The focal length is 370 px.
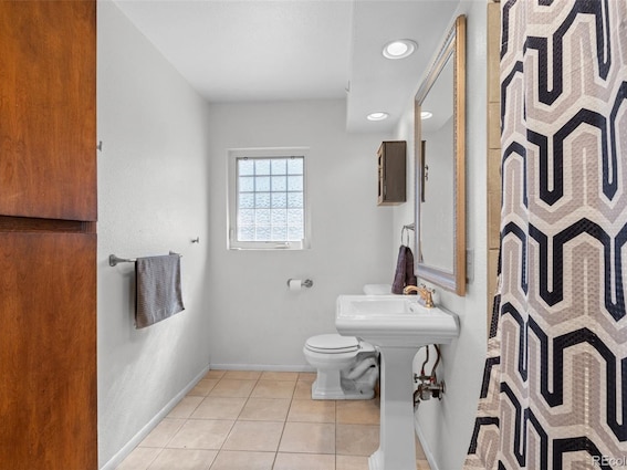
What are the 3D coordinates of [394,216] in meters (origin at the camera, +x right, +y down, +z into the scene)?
(0.70, -0.16, 3.27)

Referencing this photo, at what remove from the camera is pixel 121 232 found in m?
2.04

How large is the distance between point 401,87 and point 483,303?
61.7 inches

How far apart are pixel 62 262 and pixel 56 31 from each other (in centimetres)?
64

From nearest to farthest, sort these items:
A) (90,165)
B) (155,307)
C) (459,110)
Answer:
(90,165), (459,110), (155,307)

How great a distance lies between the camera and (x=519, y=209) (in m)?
0.79

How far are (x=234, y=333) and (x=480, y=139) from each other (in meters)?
2.77

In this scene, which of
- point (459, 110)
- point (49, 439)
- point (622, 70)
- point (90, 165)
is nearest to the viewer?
point (622, 70)

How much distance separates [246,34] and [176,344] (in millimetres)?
2165

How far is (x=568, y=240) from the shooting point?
662 mm

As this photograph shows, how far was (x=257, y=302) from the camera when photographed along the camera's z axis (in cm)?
343

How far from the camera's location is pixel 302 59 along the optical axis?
2.62m

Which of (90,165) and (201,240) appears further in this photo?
(201,240)

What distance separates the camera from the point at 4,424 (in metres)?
0.84

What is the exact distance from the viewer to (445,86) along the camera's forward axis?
1.72 m

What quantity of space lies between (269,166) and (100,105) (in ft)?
5.91

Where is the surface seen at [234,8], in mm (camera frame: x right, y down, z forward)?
(-427, -1231, 2027)

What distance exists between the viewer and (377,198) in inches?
128

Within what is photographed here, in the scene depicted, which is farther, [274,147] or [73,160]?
[274,147]

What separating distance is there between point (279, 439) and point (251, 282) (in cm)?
148

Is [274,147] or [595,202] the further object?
[274,147]

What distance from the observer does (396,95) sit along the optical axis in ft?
8.19

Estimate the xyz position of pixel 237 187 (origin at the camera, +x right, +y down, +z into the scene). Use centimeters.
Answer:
(-72, -45, 353)
